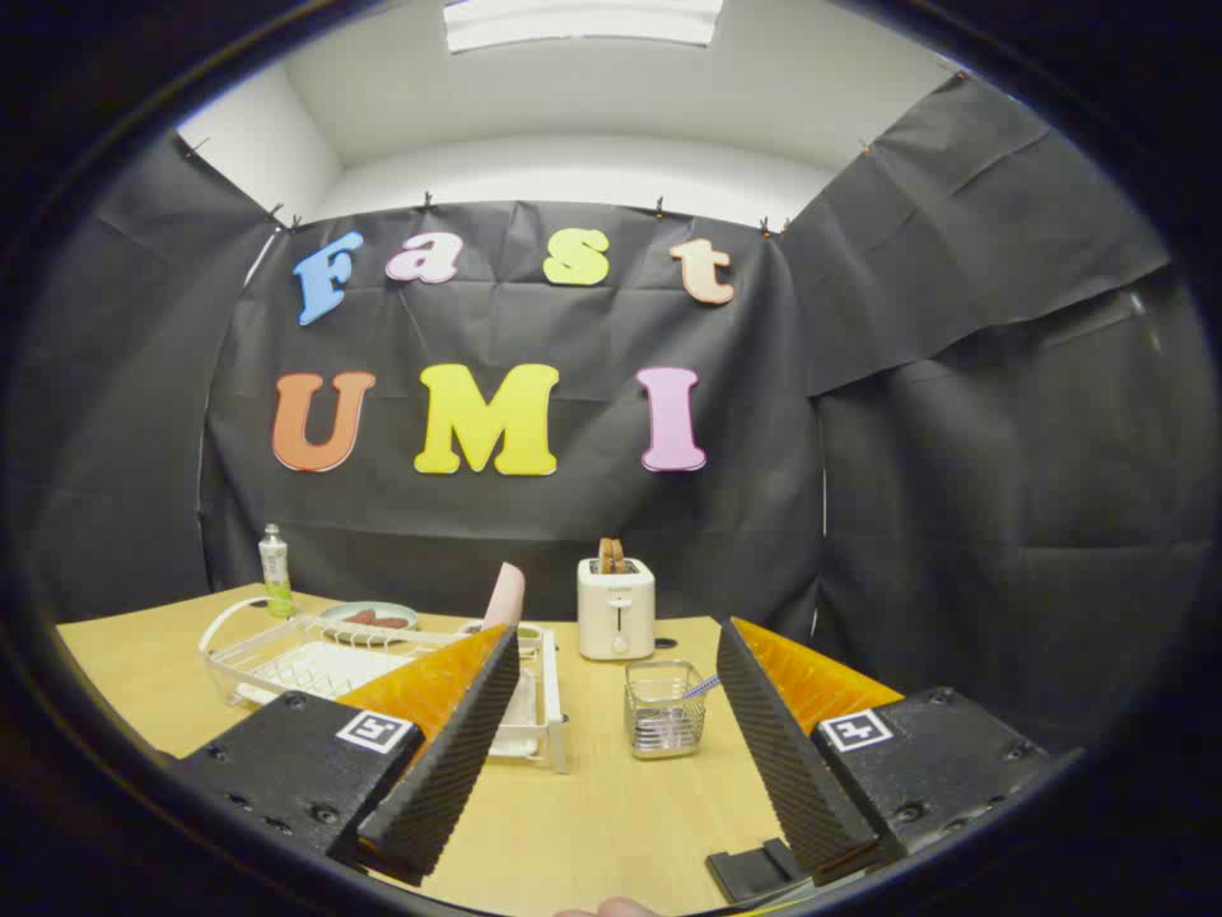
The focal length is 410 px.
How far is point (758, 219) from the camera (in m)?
1.161
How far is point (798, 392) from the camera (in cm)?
104.7
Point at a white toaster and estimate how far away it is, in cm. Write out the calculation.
Location: (614, 594)
Edge pixels: (578, 610), (655, 608)
Size in the image = sqrt((655 - 578)^2 + (610 - 608)^2) = 77 px
Physical size ≈ 11.9 cm
Depth = focal length * physical size / size in the image = 410 * 11.9 / 77 = 63.4 cm
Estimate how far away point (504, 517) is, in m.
0.923
